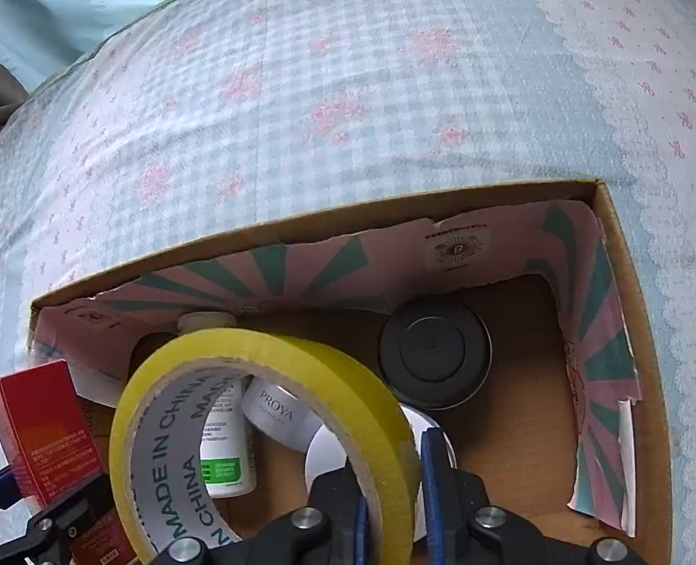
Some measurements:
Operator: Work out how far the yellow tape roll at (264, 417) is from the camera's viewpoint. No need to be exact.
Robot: 185 mm.
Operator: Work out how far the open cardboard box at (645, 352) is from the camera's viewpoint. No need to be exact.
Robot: 105 mm.
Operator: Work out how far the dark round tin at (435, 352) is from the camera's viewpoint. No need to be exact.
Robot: 171 mm.
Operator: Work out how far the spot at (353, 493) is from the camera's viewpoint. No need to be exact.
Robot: 82 mm.
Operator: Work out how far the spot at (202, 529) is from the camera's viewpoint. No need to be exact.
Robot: 114 mm.
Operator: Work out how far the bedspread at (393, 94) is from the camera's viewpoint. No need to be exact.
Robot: 275 mm.
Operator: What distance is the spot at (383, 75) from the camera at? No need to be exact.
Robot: 283 mm.
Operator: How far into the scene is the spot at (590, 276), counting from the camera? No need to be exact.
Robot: 143 mm.
